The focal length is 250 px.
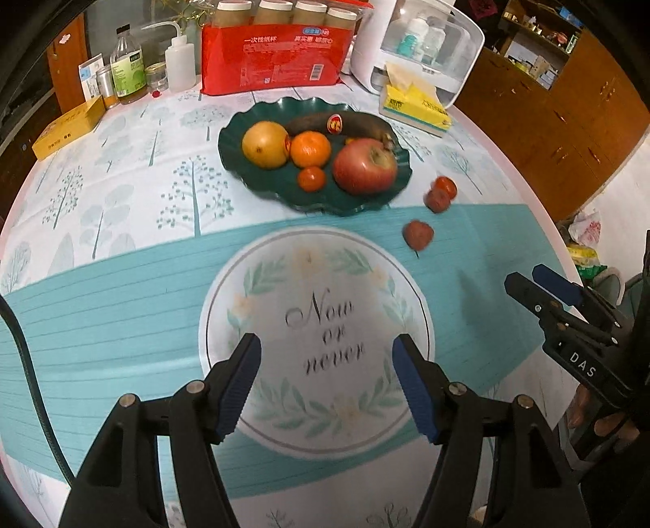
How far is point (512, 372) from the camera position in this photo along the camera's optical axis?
210 mm

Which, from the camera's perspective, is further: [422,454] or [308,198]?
[308,198]

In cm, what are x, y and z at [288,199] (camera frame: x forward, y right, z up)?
(22.3, -3.3, 7.0)

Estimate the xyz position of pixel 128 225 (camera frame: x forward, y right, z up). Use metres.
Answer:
(0.201, -0.206, 0.053)

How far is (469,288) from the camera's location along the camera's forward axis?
9.74 inches

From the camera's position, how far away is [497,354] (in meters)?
0.217

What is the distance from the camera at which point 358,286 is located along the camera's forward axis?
221 mm

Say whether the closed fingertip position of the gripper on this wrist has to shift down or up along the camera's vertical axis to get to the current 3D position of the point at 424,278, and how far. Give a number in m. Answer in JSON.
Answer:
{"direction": "up", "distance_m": 0.032}

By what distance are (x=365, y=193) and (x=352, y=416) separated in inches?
8.06

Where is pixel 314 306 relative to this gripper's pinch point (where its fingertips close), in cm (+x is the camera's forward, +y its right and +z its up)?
(7.5, -0.7, 0.9)

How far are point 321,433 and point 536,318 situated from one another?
0.320m

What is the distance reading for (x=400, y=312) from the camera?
0.714 feet

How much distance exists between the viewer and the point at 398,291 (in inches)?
8.93

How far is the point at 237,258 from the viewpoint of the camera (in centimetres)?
21.1

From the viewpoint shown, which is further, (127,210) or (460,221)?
(460,221)

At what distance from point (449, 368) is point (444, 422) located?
167mm

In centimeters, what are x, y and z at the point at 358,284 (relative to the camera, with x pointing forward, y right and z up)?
(22.2, 3.1, -0.9)

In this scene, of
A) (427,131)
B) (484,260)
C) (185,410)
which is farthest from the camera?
(427,131)

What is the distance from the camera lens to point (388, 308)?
0.218 meters

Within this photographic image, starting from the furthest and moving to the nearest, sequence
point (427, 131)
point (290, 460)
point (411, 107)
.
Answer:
point (427, 131) → point (411, 107) → point (290, 460)

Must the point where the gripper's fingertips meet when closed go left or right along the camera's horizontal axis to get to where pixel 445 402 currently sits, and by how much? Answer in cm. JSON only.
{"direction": "right", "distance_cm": 4.2}

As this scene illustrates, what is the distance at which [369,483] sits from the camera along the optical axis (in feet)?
0.476

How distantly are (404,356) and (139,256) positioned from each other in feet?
0.770

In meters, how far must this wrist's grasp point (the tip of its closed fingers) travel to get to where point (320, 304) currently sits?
0.077

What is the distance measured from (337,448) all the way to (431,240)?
213mm

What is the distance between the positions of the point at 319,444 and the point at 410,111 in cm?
50.3

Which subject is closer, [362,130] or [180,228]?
[180,228]
